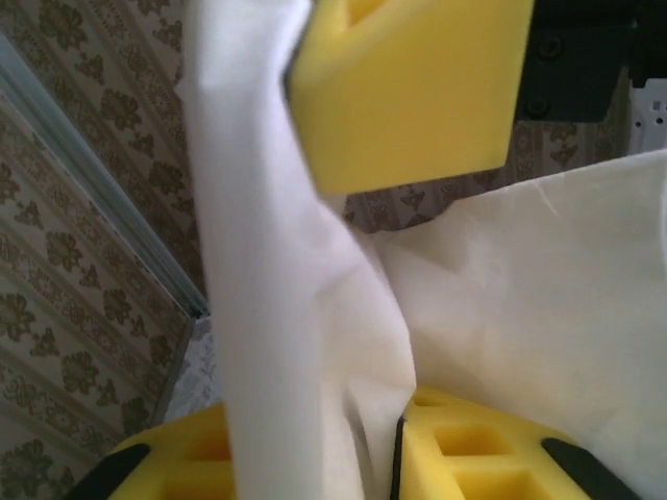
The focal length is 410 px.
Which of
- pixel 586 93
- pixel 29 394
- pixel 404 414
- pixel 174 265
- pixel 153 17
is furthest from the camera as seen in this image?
pixel 174 265

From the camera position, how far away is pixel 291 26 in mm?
46

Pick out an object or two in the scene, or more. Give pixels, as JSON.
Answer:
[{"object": "tissue paper", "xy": [270, 259]}]

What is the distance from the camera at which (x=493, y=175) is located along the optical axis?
753 millimetres

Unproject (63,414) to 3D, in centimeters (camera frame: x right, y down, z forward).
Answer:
(-39.1, 23.3, 57.3)

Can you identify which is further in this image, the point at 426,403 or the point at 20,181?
the point at 20,181

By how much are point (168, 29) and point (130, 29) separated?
0.06 meters

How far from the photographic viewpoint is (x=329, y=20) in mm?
46

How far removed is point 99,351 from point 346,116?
0.75 m

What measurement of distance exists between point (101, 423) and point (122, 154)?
1.487 feet

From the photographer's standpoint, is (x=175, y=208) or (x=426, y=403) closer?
(x=426, y=403)

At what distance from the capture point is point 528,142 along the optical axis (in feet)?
2.35

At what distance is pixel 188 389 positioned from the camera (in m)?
0.74

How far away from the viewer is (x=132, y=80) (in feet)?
2.11

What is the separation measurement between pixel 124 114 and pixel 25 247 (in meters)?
0.26

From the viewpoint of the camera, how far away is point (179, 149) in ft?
2.35

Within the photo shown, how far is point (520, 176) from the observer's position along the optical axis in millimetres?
756

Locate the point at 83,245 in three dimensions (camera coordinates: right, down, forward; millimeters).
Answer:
(-435, -9, 692)
